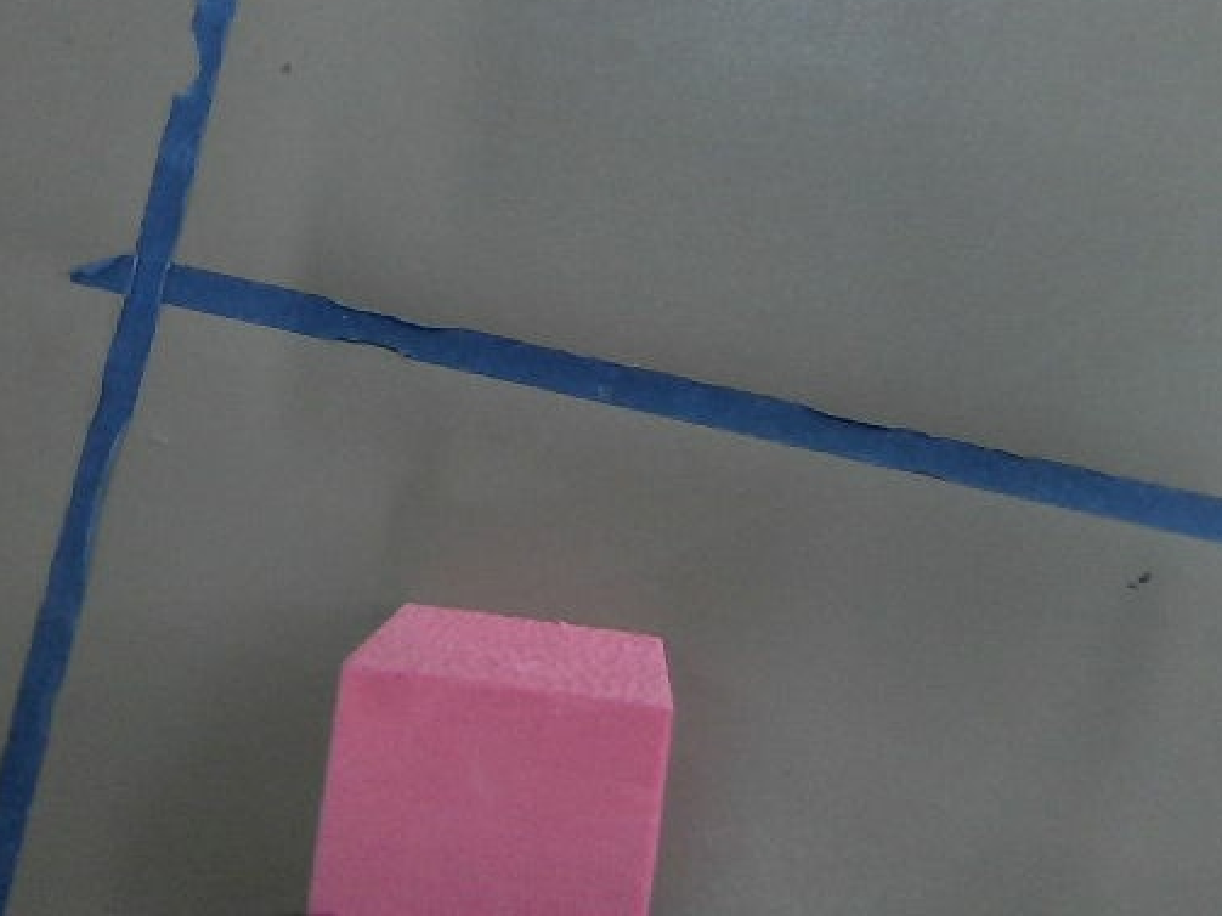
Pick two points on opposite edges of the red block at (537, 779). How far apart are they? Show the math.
Physical size ≈ 5.9 cm
Opposite edges: (328, 754), (663, 794)
Size in the image = √((663 − 328)² + (794 − 754)²) = 337 px
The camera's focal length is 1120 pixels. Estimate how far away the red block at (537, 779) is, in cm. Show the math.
Distance = focal length × physical size ÷ size in the image = 1120 × 5.9 ÷ 337 = 19.6 cm
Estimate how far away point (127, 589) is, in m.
0.266
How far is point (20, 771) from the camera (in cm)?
26.4
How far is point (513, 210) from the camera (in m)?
0.269
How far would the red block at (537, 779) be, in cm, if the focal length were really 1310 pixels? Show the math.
Distance = focal length × physical size ÷ size in the image = 1310 × 5.9 ÷ 337 = 22.9 cm
